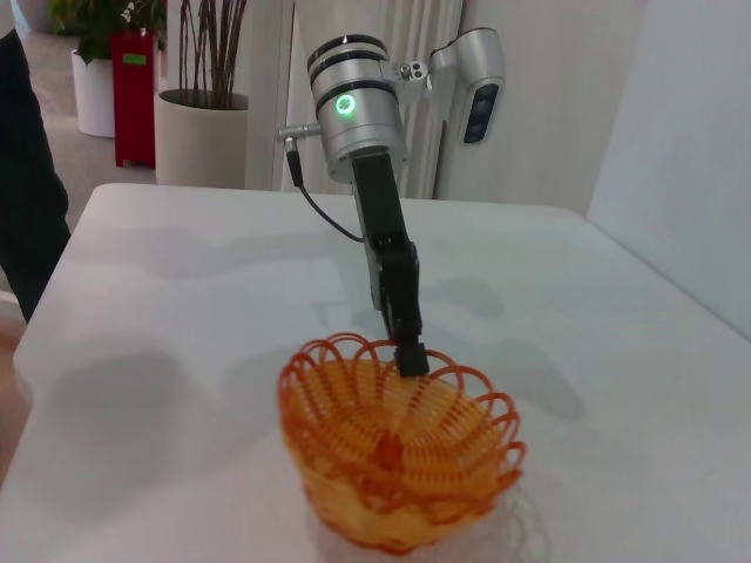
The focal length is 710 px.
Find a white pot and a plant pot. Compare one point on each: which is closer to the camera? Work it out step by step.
White pot: at (92, 79), depth: about 328.7 cm
Plant pot: at (202, 143), depth: about 220.1 cm
Comparison: 220.1 < 328.7
Closer: plant pot
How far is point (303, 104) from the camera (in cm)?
178.7
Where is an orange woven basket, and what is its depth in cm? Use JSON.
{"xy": [405, 460], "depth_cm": 37.2}
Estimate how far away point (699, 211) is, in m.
0.720
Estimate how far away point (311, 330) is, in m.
0.554
